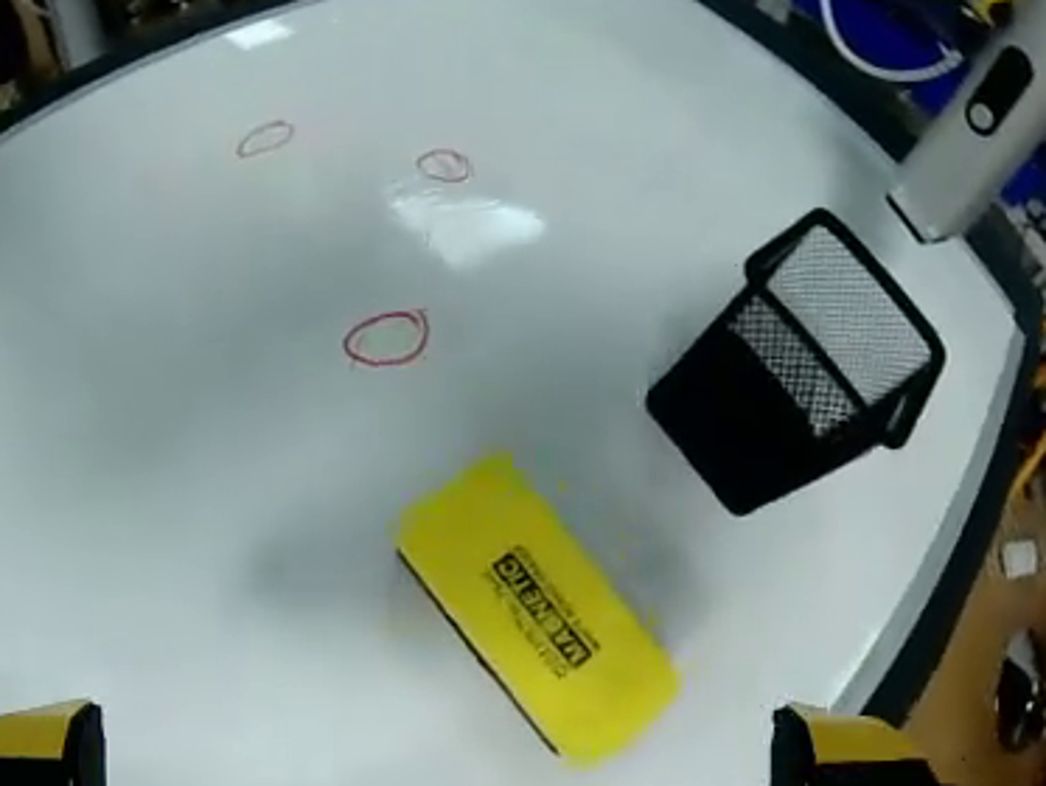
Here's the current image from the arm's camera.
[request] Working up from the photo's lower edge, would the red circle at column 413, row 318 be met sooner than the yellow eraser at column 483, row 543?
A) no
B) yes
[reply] A
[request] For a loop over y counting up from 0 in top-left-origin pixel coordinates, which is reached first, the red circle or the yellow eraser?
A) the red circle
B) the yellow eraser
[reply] A
